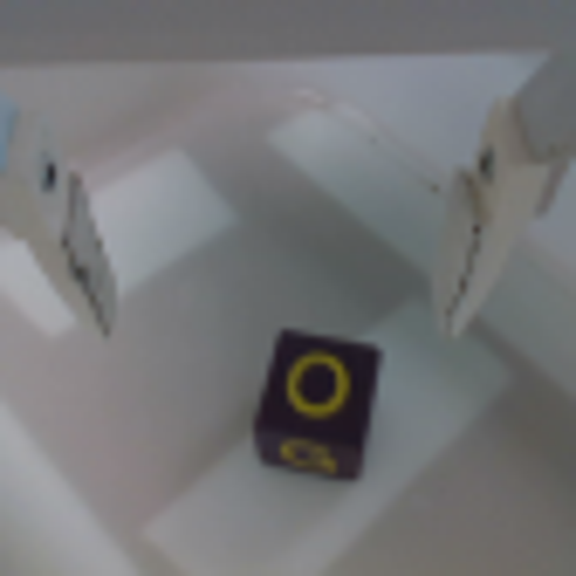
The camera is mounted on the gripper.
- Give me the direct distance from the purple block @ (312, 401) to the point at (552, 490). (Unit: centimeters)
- Roughly 9.1 cm.
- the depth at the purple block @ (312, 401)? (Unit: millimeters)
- Somewhere near 217 mm.
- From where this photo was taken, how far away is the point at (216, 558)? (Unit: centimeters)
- The depth is 22.9 cm.
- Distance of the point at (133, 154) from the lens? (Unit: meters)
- Estimated at 0.316 m.
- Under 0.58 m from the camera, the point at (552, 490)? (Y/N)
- Y
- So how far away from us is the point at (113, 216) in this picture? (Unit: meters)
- Its depth is about 0.298 m.
